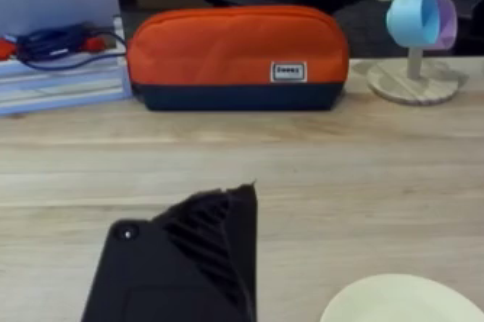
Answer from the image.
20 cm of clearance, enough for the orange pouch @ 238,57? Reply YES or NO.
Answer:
YES.
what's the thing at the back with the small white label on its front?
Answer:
It's a zip-up pouch that looks like a pencil case.
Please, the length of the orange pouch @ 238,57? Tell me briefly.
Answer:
Roughly 23.4 cm.
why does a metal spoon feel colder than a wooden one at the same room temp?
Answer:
Metal conducts heat away from your hand faster than wood does.
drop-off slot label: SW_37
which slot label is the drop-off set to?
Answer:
It's set to SW_37.
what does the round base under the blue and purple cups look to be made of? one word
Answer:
Wood
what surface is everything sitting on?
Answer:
Everything is on a light wood-grain tabletop.
